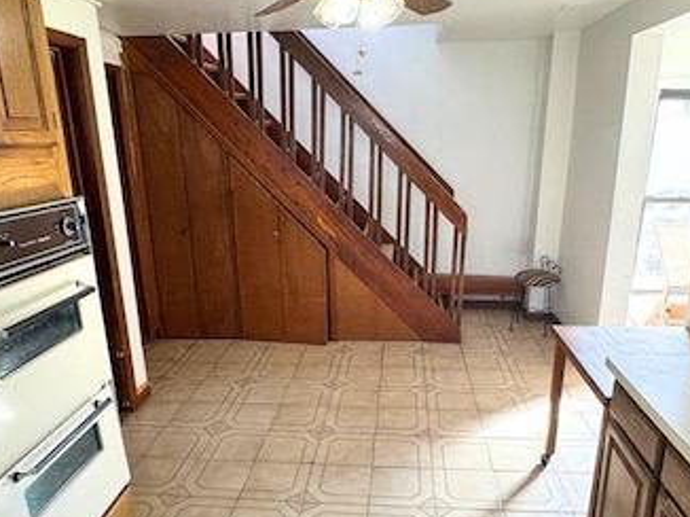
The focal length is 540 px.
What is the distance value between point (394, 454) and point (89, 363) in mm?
1670

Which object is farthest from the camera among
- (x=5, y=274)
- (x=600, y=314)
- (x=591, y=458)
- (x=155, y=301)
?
(x=155, y=301)

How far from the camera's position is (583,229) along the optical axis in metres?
4.23

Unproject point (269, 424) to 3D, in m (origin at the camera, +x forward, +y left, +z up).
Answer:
(3.16, 0.44, -1.01)

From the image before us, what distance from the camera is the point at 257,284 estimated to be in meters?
4.36

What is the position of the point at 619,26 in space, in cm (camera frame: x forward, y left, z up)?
(363, -179, 148)

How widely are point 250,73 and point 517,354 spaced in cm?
296

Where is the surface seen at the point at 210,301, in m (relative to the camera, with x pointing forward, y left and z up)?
(4.45, 1.09, -0.38)

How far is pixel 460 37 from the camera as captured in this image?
184 inches

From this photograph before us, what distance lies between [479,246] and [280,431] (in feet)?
9.65

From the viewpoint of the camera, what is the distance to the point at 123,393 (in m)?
3.31

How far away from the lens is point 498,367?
3884mm

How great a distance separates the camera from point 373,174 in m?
4.69

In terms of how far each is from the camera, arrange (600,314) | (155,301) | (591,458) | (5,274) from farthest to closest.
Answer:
1. (155,301)
2. (600,314)
3. (591,458)
4. (5,274)

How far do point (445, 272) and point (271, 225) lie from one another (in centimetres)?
186

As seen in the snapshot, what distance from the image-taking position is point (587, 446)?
284 centimetres

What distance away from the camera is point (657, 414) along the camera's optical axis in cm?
142

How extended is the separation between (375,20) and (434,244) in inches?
89.0

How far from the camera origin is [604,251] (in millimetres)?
3738

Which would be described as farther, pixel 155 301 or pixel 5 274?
pixel 155 301

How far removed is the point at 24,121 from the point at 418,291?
10.3ft

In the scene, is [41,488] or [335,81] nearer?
[41,488]

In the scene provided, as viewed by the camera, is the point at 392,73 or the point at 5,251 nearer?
the point at 5,251
